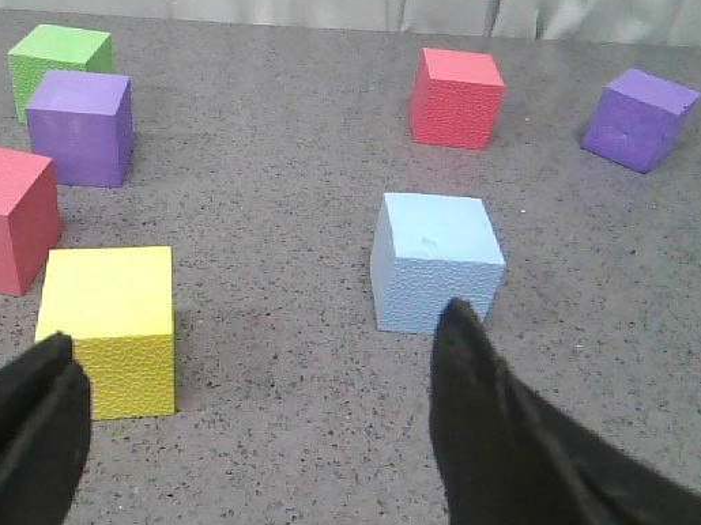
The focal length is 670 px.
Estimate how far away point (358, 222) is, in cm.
47.9
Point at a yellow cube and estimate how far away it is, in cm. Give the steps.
Position in the image: (106, 297)
Edge pixels: (102, 249), (107, 418)
Span in the image = √((107 − 102)² + (418 − 249)²) = 169 px
Real span ≈ 8.3 cm
Distance = focal length × real span ÷ span in the image = 670 × 8.3 ÷ 169 = 32.9 cm
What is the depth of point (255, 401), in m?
0.348
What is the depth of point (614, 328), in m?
0.413
